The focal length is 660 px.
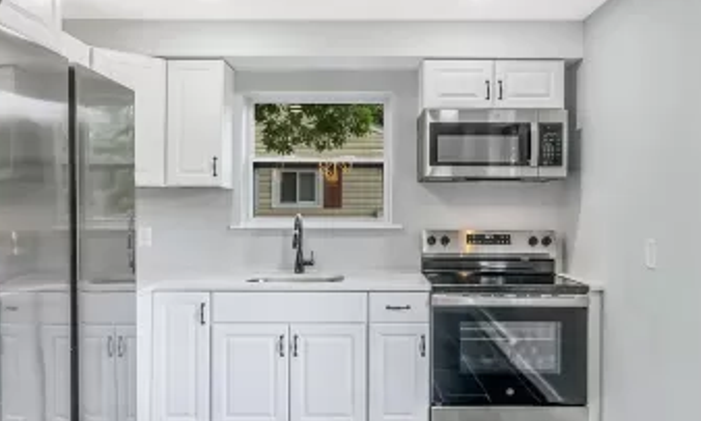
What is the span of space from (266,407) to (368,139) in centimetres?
173

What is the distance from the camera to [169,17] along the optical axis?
3.69 m

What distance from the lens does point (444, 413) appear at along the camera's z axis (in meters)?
3.40

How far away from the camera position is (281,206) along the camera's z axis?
422 cm

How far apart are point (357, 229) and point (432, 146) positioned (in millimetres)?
775

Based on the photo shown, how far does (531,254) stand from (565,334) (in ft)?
2.36

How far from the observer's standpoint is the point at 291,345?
353 centimetres

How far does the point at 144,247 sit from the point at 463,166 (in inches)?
80.1

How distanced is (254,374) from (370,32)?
1.99 m

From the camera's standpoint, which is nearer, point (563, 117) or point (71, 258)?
point (71, 258)

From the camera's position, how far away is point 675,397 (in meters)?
2.57

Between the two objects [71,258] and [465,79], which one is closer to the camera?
[71,258]

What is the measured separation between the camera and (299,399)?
3537 millimetres

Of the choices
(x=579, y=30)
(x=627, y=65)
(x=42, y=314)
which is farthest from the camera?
(x=579, y=30)

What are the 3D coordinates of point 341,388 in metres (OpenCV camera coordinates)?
(-0.04, 0.94, 3.53)

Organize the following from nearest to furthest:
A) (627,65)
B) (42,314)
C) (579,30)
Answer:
(42,314)
(627,65)
(579,30)

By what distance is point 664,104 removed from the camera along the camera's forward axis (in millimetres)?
2652

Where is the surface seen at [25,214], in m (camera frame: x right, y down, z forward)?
(-0.80, 0.01, 1.67)

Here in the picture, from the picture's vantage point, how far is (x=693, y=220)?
2.41 meters

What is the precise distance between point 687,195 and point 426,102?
5.37ft

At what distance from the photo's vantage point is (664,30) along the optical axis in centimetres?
264

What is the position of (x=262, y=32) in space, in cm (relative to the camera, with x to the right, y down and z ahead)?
(-49, -102, 372)

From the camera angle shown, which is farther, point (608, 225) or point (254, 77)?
point (254, 77)
